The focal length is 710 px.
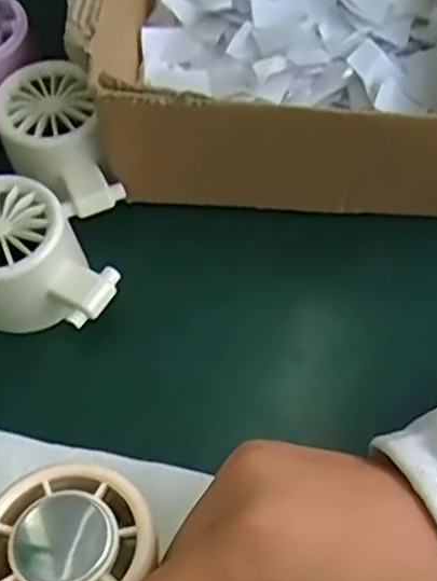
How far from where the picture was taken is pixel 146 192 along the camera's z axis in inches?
14.01

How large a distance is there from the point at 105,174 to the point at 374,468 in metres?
0.198

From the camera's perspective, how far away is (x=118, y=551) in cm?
22.9

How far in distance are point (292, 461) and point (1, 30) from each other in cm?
26.7

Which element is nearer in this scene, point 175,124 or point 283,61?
point 175,124

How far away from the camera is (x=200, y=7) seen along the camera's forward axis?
0.398 metres

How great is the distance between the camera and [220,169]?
13.47 inches

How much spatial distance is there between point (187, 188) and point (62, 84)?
0.245ft

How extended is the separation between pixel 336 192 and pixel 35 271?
144 millimetres

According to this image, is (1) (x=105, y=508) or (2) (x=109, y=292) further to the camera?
(2) (x=109, y=292)

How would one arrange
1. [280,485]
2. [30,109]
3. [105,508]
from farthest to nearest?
[30,109]
[105,508]
[280,485]

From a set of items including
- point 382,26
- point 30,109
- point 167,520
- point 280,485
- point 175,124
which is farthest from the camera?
point 382,26

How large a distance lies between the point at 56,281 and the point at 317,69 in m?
0.177

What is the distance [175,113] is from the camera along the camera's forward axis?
12.09 inches

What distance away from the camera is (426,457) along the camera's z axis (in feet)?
0.749

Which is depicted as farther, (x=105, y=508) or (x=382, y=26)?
(x=382, y=26)

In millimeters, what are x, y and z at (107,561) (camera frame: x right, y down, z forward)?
(-35, 85, 221)

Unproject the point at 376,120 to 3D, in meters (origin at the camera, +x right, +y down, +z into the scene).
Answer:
(0.067, -0.072, 0.300)

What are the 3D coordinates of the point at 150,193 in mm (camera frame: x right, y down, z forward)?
(-32, -47, 356)

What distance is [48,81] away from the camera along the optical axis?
35.6 centimetres

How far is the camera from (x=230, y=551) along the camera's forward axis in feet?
0.632

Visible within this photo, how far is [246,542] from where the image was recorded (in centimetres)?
19.3
